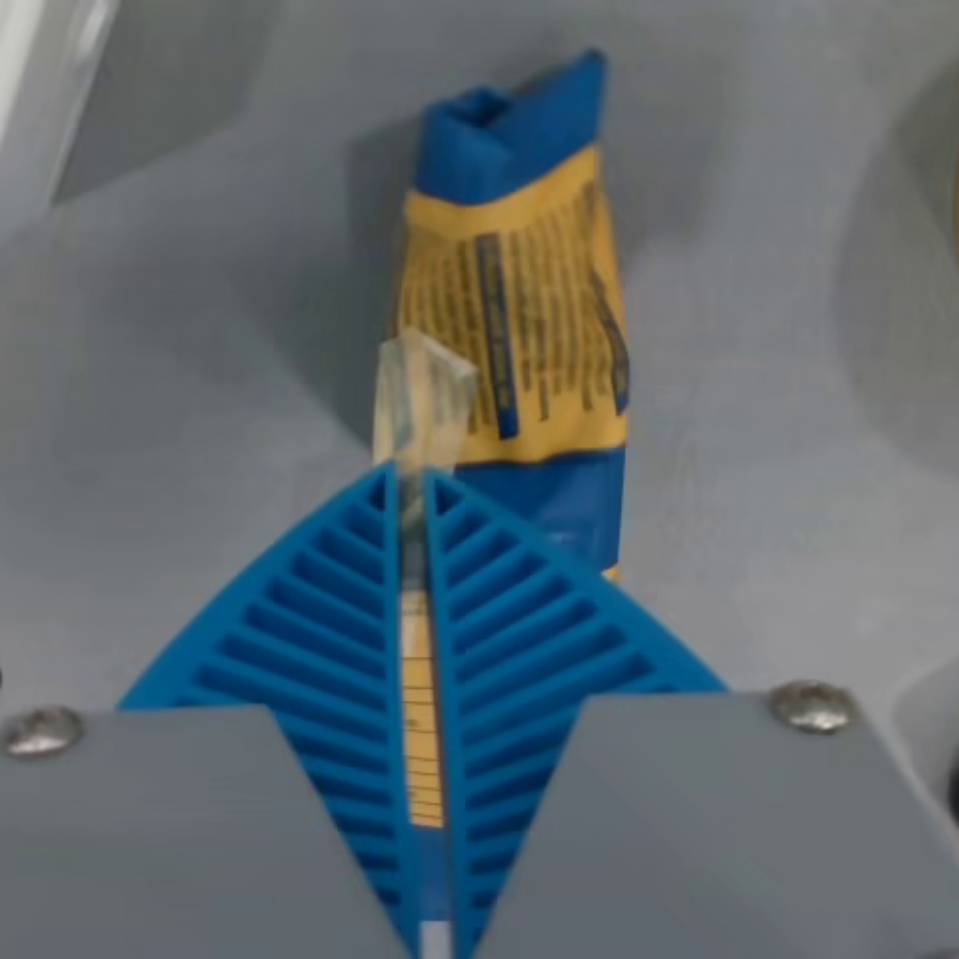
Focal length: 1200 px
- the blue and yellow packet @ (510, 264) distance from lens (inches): 7
